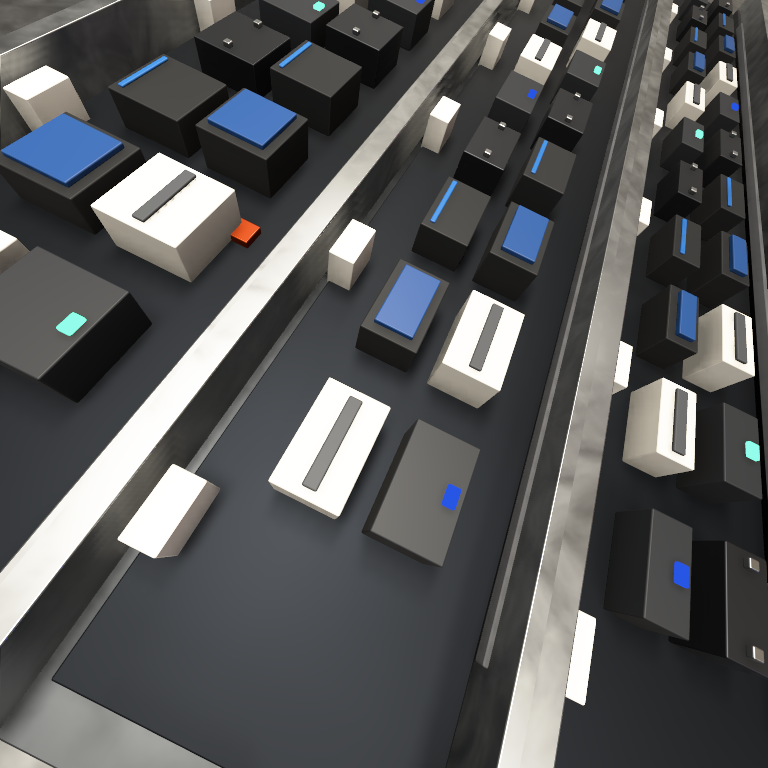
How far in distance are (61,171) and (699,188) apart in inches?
40.37

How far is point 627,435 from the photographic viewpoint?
0.488 m

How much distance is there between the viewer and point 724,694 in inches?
15.17

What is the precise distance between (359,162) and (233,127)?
0.579 feet

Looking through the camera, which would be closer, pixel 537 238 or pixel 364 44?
pixel 537 238

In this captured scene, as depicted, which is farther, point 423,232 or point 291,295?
point 423,232

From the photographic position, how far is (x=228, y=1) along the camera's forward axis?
2.177ft

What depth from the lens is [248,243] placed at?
1.626 feet

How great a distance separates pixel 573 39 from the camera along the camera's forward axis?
3.204ft

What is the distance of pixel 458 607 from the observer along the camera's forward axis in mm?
370

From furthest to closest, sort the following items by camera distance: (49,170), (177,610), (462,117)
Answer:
(462,117) > (49,170) > (177,610)

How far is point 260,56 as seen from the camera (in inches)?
23.25

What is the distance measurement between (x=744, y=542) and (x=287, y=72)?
0.948 metres

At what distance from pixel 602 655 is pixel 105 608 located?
491mm

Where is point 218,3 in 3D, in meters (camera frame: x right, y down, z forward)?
(-0.300, -0.690, 0.647)

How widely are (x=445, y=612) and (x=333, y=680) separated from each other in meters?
0.122

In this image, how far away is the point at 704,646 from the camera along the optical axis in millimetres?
361

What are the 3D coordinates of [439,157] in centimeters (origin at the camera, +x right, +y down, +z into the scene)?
(10.3, -42.0, 66.2)

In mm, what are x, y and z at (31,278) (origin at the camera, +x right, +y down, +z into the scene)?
(-355, -106, 360)

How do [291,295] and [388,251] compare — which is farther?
[388,251]

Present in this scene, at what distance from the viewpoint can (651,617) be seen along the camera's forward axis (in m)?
0.349

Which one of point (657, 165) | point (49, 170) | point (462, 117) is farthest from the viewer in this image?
point (657, 165)

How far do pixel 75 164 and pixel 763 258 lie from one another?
44.03 inches
